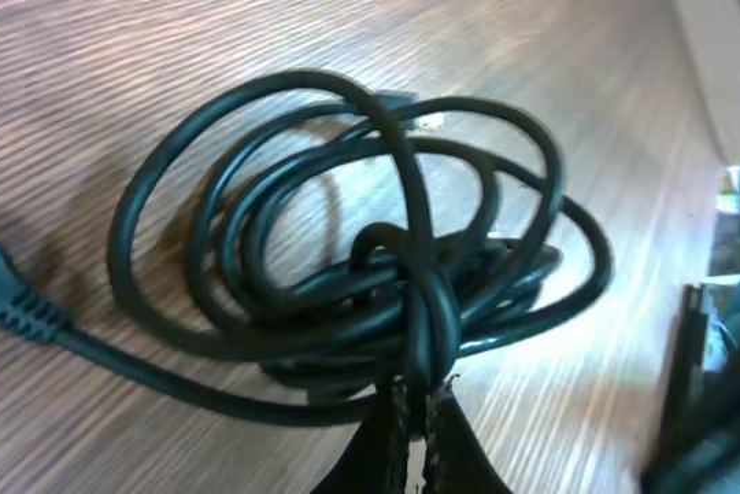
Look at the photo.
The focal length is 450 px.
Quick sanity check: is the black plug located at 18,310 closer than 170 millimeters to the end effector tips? yes
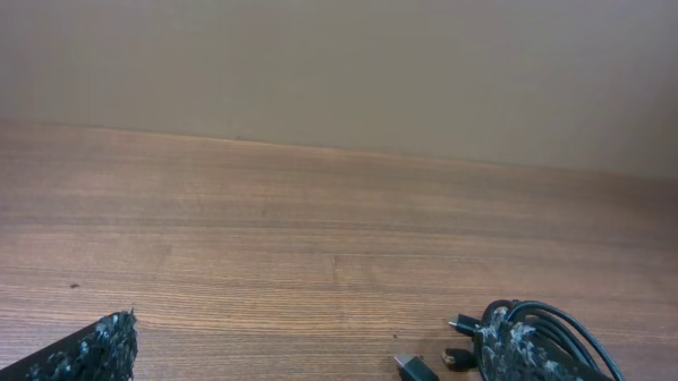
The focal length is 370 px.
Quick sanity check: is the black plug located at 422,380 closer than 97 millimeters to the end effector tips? no
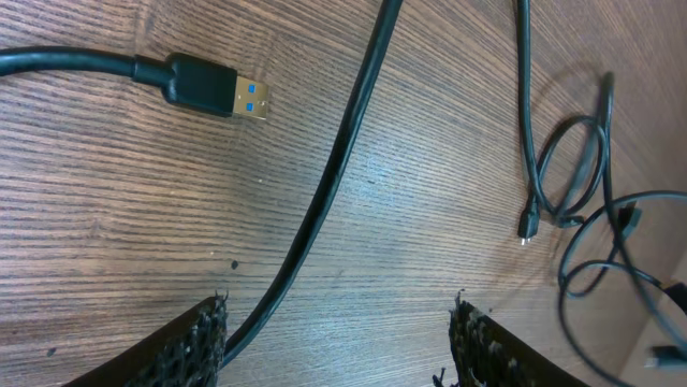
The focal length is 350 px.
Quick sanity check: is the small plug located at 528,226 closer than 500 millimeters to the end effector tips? yes
